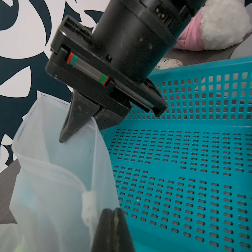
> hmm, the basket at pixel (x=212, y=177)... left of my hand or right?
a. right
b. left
a.
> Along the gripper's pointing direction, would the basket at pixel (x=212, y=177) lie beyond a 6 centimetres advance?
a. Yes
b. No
a.
